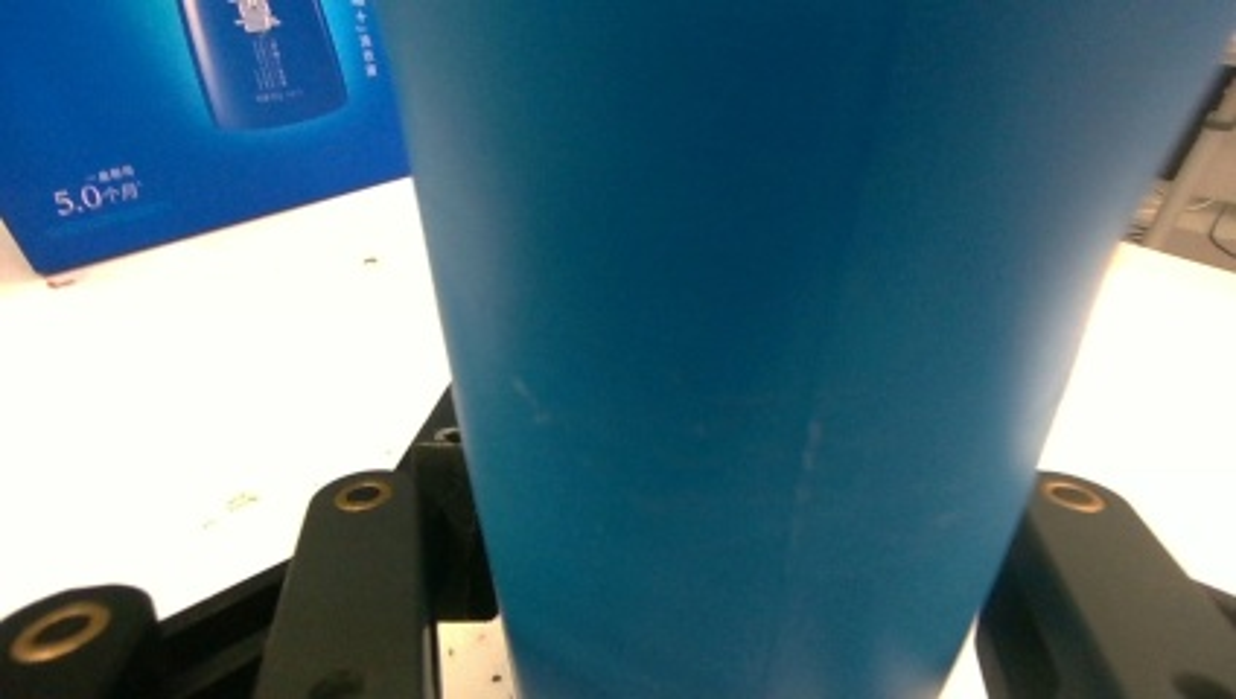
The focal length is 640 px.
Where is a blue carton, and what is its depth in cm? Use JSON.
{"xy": [199, 115], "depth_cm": 29.9}
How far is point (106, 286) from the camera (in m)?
0.284
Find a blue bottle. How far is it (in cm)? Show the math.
Location: (260, 39)
Endpoints: (199, 71), (332, 38)
Size in the image = √((332 - 199)² + (71 - 38)²) = 137 px
Real size ≈ 6.4 cm
Distance from the camera = focal length × real size / size in the image = 640 × 6.4 / 137 = 29.9 cm
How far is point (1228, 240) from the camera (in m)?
1.294
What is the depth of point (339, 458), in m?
0.199
